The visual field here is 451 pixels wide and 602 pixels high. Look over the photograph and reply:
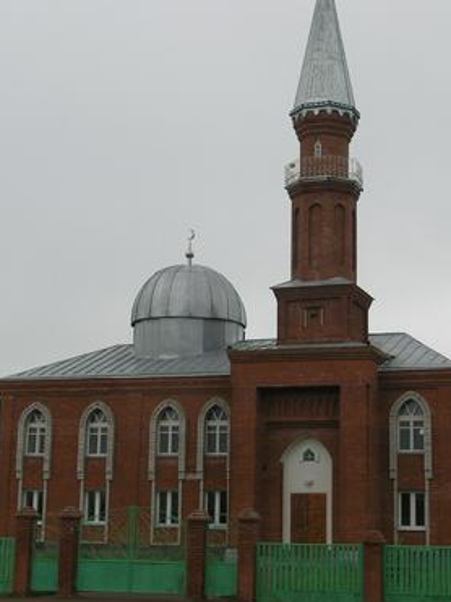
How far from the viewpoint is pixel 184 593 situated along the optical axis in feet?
70.0

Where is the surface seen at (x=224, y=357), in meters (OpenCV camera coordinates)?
(-0.02, 1.84, 34.39)

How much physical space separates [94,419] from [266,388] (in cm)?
674

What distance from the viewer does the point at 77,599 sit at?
2147 centimetres

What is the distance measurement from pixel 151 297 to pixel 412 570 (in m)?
18.5

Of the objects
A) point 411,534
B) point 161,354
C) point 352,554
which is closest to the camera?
point 352,554

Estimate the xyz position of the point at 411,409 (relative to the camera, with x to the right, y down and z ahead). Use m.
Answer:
(5.28, 3.10, 29.97)

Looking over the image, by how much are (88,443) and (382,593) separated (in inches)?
608

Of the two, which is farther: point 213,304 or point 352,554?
point 213,304

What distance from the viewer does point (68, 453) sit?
3325 cm

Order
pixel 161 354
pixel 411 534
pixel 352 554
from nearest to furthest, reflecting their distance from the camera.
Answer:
1. pixel 352 554
2. pixel 411 534
3. pixel 161 354

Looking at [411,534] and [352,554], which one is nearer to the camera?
[352,554]

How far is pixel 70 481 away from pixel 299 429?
25.9 feet

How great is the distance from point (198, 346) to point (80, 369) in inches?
157

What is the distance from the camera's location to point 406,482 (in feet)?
96.9

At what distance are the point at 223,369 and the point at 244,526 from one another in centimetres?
1208

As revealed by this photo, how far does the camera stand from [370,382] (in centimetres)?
2840

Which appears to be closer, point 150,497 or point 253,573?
point 253,573

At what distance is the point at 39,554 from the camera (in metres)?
22.9

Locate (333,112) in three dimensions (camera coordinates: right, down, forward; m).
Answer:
(3.10, -5.40, 30.24)

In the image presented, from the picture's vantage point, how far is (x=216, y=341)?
119 ft

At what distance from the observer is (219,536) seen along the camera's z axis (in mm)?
30972

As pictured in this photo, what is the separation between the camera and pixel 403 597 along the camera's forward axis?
19611 millimetres
